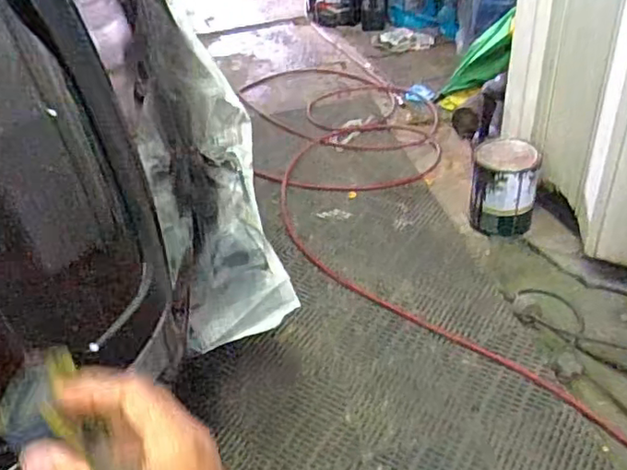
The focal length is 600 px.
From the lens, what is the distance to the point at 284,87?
229.5cm

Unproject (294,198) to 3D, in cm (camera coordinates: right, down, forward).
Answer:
(-5.4, -10.4, 171.5)

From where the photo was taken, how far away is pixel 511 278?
1.430 meters

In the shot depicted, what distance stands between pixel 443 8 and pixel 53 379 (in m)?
2.399

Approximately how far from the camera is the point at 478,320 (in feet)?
4.252

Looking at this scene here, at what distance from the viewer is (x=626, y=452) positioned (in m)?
1.033

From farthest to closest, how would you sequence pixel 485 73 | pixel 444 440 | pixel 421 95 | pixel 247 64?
pixel 247 64, pixel 421 95, pixel 485 73, pixel 444 440

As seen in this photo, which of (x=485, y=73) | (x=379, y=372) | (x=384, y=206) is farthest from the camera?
(x=485, y=73)

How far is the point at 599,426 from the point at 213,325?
71.5 cm

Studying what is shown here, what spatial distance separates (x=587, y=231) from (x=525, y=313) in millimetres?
250

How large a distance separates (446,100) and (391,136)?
0.242 m

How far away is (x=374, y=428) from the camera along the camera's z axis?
1.119m

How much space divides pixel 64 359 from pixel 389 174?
1417 mm

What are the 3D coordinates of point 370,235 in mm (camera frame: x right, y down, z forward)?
(147, 1, 1560)

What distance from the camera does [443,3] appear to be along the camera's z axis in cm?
242.0

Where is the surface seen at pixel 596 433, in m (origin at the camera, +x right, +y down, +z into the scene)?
(0.500, 0.352, 1.067)

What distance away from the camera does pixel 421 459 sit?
1.058m

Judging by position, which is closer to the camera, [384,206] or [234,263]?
[234,263]

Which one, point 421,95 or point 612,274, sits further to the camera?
point 421,95

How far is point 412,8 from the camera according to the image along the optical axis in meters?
2.536

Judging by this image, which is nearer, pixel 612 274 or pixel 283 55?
pixel 612 274

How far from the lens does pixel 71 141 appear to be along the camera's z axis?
1.537ft

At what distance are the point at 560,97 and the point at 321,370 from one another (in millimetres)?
816
